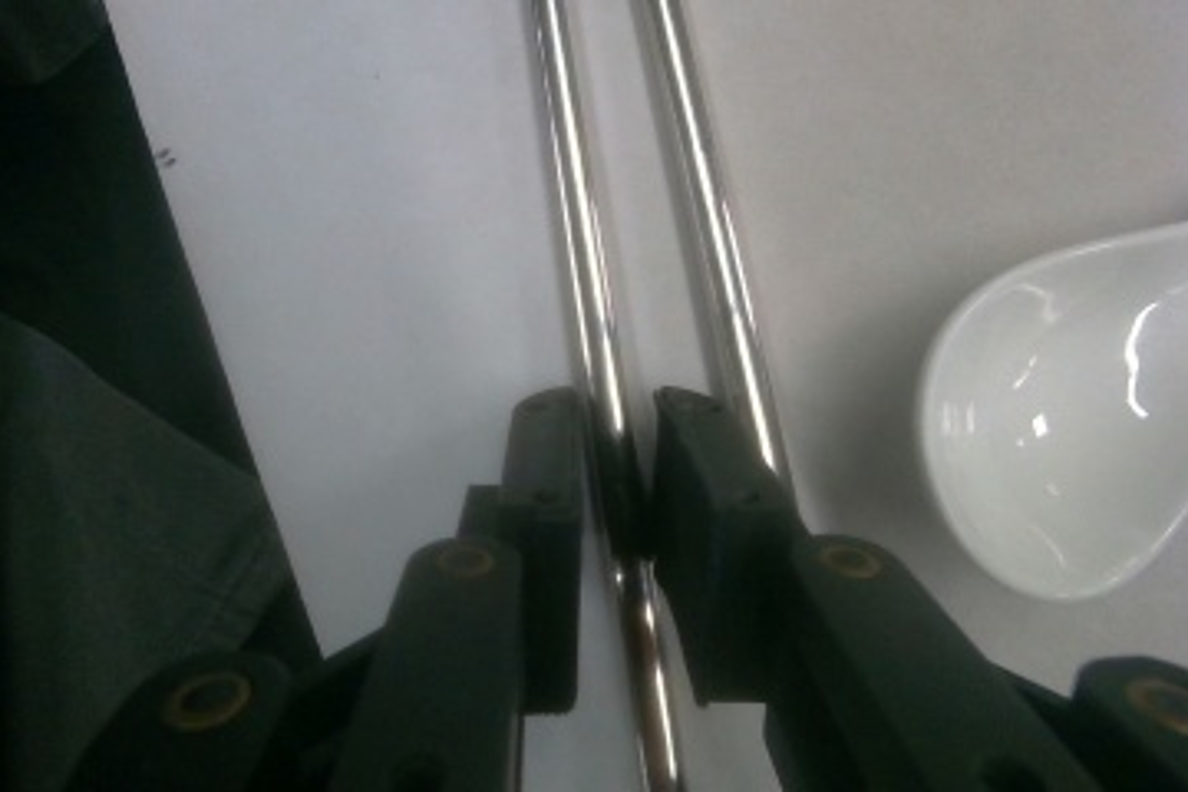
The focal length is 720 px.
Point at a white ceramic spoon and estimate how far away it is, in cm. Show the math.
Pixel: (1087, 391)
Endpoints: (1068, 253), (1144, 564)
Span in pixels = √((1144 − 1068)² + (564 − 253)²) = 320 px
Actual span ≈ 4.3 cm
Distance from the camera = focal length × actual span / span in pixels = 720 × 4.3 / 320 = 9.7 cm
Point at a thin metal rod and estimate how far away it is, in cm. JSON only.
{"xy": [618, 499], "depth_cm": 9.4}
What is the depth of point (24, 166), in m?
0.161
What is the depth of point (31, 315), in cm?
16.0
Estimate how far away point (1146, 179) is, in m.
0.110
